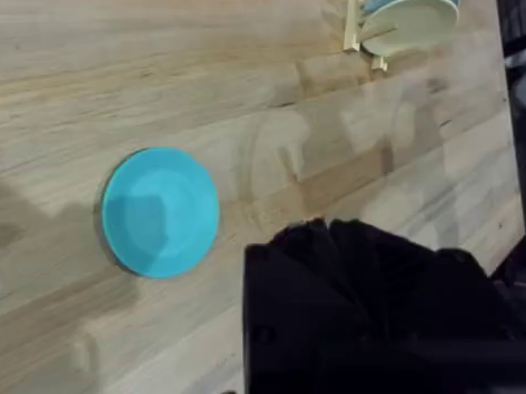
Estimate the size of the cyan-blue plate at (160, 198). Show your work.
Physical span ≈ 11.4 cm
Opposite edges: (160, 148), (160, 276)
Span in pixels = 276 - 148 = 128 px
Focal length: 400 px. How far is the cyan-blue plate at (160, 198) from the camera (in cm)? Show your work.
Distance = focal length × physical span / span in pixels = 400 × 11.4 / 128 = 35.6 cm
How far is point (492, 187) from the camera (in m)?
0.86
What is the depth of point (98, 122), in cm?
33.1
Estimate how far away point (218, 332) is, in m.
0.40
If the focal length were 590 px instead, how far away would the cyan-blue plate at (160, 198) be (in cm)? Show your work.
Distance = focal length × physical span / span in pixels = 590 × 11.4 / 128 = 52.5 cm
